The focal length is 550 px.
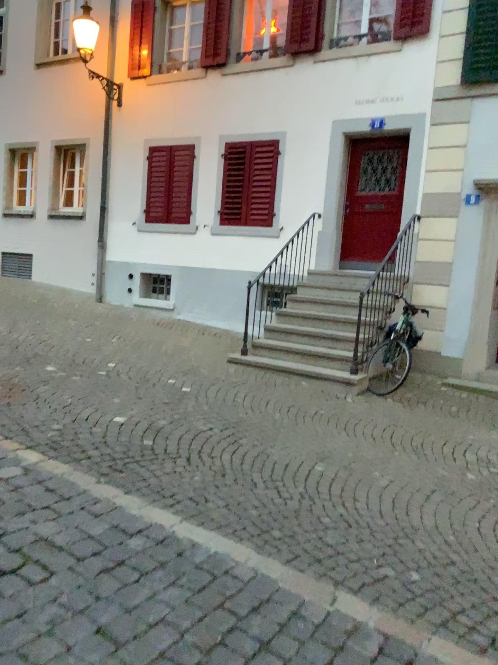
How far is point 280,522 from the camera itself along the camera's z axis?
312 cm

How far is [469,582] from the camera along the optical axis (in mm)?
2781

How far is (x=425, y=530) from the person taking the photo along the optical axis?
327cm

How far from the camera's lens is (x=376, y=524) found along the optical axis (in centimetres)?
326

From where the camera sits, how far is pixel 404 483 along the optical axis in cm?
395

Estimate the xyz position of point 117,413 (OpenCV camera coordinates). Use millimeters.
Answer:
(-1092, 729, 4574)

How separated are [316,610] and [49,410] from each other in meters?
2.82

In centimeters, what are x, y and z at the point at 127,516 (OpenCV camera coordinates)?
(-63, 100, 288)

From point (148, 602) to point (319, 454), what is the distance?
2.33 metres

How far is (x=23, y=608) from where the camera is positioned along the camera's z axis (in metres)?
2.02

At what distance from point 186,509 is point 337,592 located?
97 cm

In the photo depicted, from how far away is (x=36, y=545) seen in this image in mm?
2449

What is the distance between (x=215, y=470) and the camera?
3721 mm

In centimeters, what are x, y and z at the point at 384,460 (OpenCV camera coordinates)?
(108, 107, 438)

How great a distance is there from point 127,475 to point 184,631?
1478mm

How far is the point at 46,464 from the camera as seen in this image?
11.0 feet
